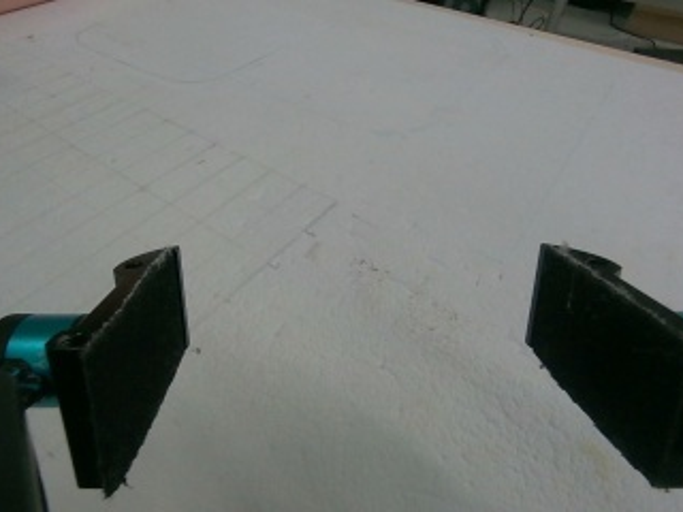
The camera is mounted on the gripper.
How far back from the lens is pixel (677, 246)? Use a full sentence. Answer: Pixel (677, 246) has a depth from the camera of 208 millimetres.
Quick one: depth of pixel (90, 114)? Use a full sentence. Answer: The z-distance from the camera to pixel (90, 114) is 256 millimetres.
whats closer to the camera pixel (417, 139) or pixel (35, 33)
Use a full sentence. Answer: Depth-wise, of pixel (417, 139) and pixel (35, 33), the nearer is pixel (417, 139).
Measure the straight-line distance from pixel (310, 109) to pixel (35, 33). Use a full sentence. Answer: The real-world distance between pixel (310, 109) and pixel (35, 33) is approximately 236 millimetres.
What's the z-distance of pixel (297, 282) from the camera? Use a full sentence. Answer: Relative to the camera, pixel (297, 282) sits at a depth of 179 millimetres.
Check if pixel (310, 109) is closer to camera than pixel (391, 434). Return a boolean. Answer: false
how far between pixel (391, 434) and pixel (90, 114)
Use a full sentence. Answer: The distance separating pixel (391, 434) and pixel (90, 114) is roughly 239 millimetres.
